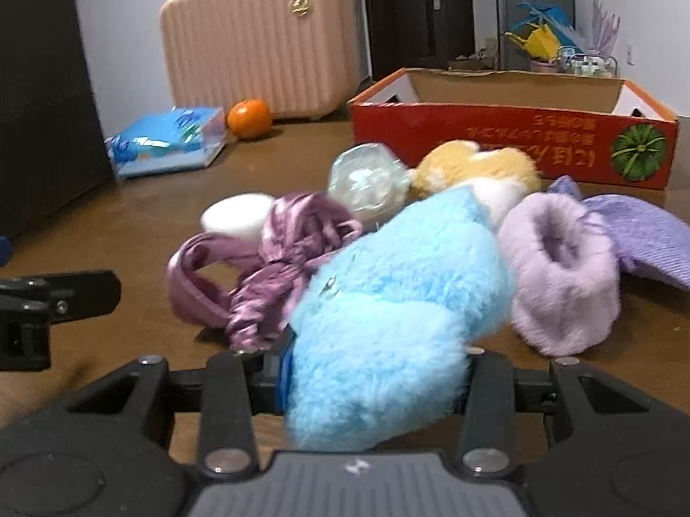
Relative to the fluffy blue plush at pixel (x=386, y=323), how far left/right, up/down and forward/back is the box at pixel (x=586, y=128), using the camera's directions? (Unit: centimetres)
right: 20.4 cm / up: 11.4 cm / forward: 26.2 cm

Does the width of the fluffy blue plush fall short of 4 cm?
no

